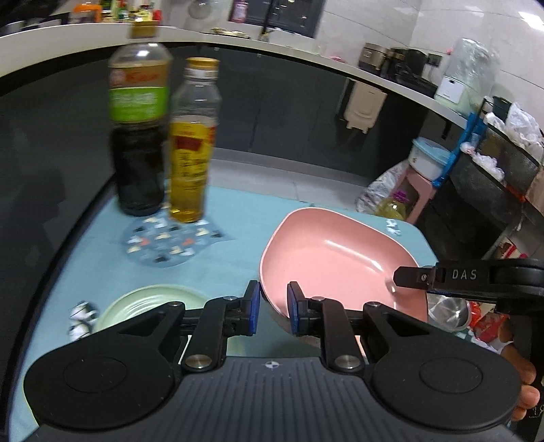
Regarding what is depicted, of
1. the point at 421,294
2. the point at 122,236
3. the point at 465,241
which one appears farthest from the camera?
the point at 465,241

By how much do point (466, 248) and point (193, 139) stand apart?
1.007 meters

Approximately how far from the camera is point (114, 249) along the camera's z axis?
0.265 metres

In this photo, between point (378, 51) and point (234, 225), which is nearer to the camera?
point (234, 225)

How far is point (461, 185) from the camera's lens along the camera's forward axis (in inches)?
27.58

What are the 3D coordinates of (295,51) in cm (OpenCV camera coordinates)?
(12.2, -87.9, 105.2)

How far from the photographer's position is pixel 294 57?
107.6 cm

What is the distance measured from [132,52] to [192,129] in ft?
0.376

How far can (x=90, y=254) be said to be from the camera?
0.249 m

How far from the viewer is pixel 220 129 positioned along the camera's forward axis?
52.59 inches

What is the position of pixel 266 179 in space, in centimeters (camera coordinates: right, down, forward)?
(-3.2, -27.6, 144.0)

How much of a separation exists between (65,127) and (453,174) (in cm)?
115.5

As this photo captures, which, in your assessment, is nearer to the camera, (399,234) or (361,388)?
(361,388)

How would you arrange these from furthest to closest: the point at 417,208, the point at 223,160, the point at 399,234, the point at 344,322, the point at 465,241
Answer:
the point at 223,160 > the point at 417,208 > the point at 465,241 > the point at 399,234 > the point at 344,322

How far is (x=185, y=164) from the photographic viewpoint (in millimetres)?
274

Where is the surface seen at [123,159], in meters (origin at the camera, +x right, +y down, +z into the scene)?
(-0.178, -0.082, 0.261)

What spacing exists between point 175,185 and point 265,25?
64.45 inches

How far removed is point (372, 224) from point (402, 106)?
1233mm

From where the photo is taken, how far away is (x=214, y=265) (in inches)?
11.36

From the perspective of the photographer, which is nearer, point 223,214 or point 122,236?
point 122,236

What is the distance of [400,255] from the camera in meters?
0.210

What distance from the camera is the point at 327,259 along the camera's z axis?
211 mm

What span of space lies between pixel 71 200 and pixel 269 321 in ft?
1.327
